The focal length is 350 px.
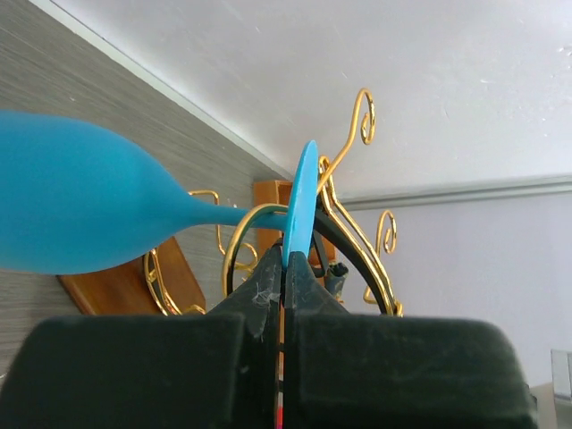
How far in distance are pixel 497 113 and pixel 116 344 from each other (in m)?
0.619

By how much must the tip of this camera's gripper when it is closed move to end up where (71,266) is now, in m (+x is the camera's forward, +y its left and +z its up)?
(-0.004, 0.088, -0.004)

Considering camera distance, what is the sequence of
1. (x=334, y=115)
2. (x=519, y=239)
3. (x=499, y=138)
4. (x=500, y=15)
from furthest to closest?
(x=519, y=239) → (x=499, y=138) → (x=334, y=115) → (x=500, y=15)

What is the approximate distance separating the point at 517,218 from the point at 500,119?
33.9cm

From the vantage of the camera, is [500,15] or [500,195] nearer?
[500,15]

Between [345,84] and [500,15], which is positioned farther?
[345,84]

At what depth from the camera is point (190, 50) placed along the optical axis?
1.386 feet

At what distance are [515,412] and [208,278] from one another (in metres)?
0.510

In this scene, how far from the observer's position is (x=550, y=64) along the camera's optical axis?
1.379ft

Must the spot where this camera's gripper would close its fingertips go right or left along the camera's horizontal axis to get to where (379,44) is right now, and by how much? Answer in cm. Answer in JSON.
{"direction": "right", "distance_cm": 11.0}

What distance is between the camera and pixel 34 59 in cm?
32.5

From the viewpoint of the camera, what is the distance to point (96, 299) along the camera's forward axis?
0.349 metres

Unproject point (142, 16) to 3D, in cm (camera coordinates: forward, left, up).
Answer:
(37.4, 15.5, 21.5)

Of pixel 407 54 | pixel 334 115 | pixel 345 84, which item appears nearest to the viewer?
pixel 407 54

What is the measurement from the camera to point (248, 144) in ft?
2.088

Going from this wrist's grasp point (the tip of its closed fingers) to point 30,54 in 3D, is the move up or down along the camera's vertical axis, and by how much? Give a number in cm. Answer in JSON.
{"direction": "up", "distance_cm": 16.7}

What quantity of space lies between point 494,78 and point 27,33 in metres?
0.526

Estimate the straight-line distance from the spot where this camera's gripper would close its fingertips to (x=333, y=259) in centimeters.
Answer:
69.9

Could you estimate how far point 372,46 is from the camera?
0.407 metres

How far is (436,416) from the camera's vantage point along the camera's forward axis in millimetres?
29

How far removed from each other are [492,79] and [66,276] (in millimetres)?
545

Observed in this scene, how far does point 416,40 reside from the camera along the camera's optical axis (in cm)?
39.3

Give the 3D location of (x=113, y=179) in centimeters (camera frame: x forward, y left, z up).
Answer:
(14.5, 7.2, 1.5)

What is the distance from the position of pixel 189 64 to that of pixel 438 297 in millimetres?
717

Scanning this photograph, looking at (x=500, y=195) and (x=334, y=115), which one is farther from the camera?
(x=500, y=195)

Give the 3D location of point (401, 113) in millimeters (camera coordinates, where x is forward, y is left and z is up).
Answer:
(536, -177, 158)

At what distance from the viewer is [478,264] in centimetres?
79.2
